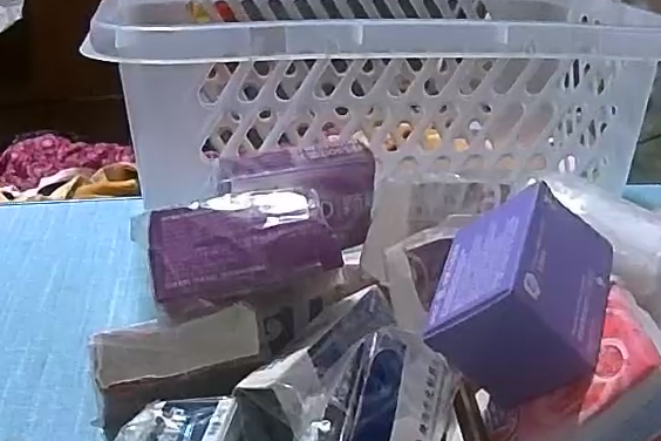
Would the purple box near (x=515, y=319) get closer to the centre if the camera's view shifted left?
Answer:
no
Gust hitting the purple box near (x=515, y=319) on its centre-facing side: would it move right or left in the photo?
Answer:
right
